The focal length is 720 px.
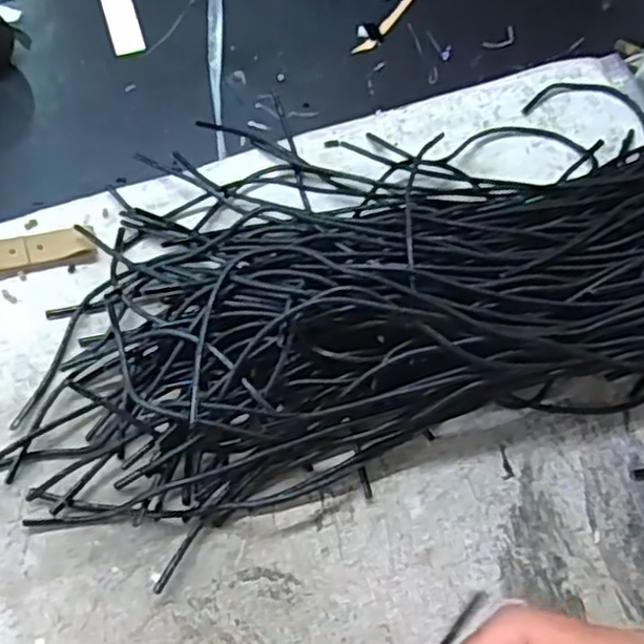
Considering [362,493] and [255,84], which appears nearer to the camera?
[362,493]

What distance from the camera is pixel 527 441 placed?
0.313m

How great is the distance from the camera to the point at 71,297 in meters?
0.316

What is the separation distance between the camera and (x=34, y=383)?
0.967 feet

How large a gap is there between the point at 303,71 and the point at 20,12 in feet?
0.549

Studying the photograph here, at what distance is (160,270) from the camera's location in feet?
1.008

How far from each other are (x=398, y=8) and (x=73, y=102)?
0.680 feet

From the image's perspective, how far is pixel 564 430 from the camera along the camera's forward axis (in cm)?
31.8

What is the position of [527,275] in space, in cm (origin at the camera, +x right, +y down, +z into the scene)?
(8.5, -1.9, 31.0)

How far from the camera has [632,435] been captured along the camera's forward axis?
1.055ft

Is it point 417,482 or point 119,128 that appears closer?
point 417,482

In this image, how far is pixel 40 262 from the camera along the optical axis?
12.43 inches

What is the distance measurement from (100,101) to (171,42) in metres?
0.058

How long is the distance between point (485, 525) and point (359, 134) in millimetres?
199

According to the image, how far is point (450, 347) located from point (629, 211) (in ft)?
0.390

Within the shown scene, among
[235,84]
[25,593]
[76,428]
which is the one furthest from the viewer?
[235,84]

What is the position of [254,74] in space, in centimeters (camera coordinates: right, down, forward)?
(-4.0, -14.3, 41.9)

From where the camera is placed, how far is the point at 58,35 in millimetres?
415

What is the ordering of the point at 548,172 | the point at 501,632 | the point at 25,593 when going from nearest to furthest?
the point at 501,632 → the point at 25,593 → the point at 548,172

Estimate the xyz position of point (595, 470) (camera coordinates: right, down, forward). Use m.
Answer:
(0.114, 0.062, 0.312)

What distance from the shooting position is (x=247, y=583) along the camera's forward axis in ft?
0.894

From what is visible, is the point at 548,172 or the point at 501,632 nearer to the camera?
the point at 501,632

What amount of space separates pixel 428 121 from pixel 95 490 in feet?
0.810
